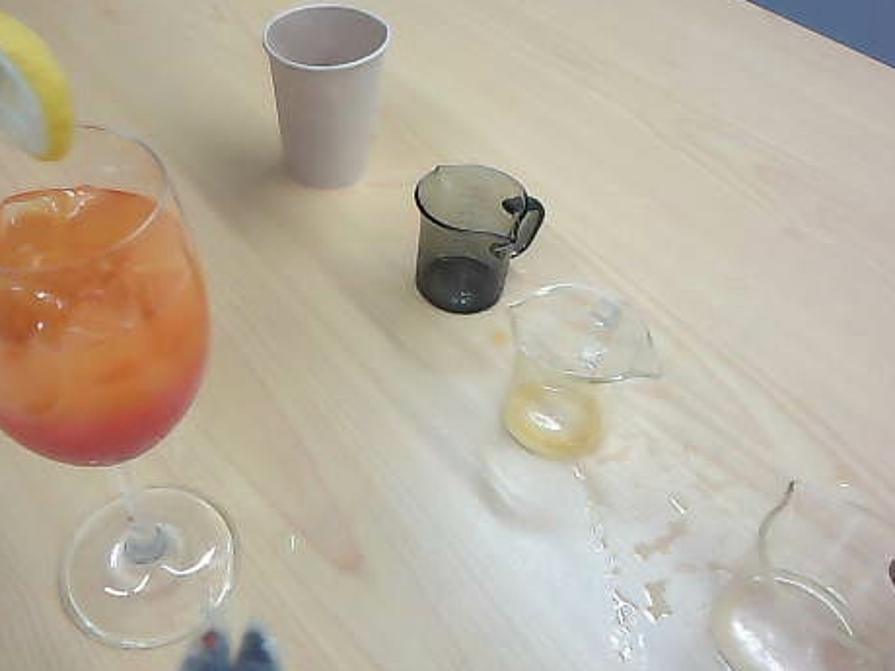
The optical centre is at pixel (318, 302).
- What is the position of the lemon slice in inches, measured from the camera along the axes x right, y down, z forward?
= (-3.1, -2.2, 9.2)
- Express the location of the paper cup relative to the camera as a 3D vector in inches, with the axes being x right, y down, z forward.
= (0.2, -6.3, 21.8)
